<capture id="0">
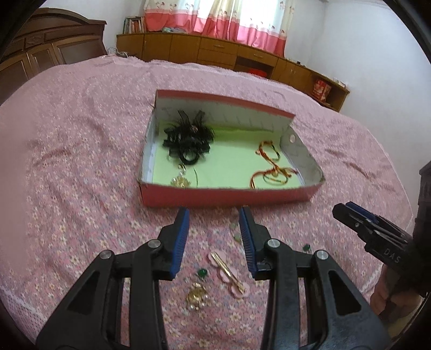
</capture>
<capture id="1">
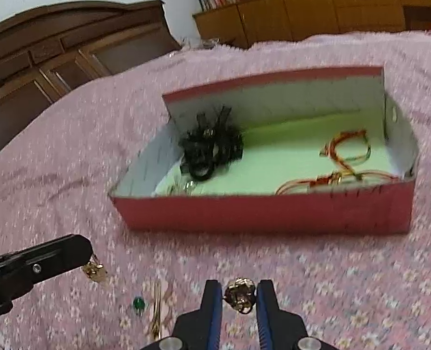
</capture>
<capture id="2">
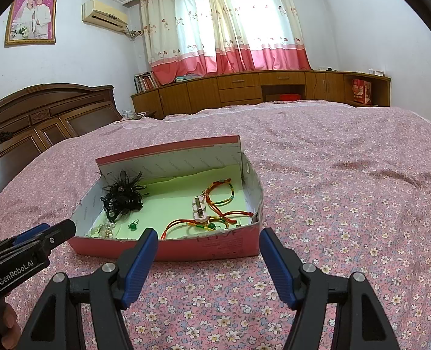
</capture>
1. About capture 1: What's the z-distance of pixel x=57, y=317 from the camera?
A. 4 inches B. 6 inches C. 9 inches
C
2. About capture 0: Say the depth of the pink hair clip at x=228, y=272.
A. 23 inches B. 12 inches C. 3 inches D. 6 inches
D
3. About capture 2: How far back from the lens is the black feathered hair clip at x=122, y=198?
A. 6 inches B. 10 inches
B
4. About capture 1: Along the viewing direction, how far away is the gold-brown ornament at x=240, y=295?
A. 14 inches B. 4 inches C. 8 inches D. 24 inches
B
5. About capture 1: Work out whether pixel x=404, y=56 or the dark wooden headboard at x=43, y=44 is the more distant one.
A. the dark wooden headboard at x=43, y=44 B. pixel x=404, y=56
A
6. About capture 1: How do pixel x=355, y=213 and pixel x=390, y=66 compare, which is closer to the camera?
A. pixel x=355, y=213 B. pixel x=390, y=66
A
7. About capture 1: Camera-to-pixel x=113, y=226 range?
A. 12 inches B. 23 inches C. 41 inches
A
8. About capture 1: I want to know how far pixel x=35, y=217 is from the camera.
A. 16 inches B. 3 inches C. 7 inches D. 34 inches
A
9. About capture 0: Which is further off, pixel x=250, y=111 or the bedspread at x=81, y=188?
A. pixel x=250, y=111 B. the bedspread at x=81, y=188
A
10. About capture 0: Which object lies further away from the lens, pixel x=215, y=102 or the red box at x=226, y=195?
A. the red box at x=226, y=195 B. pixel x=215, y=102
B
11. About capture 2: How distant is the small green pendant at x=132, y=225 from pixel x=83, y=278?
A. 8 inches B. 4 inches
A
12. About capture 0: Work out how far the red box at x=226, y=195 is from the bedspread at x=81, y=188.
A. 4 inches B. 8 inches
B
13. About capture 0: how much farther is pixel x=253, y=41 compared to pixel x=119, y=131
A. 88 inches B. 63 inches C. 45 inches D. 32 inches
B
